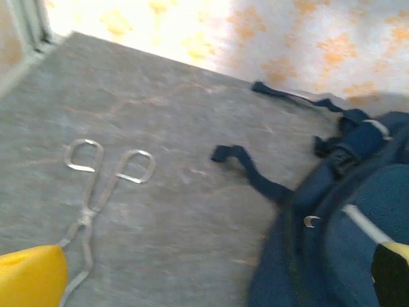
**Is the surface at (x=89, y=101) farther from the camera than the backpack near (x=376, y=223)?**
Yep.

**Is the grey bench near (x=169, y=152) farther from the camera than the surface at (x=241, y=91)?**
Nope.

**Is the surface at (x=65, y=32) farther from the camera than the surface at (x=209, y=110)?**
Yep.

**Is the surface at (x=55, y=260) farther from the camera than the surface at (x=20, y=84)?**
Nope.

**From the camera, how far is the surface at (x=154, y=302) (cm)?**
29.9cm.

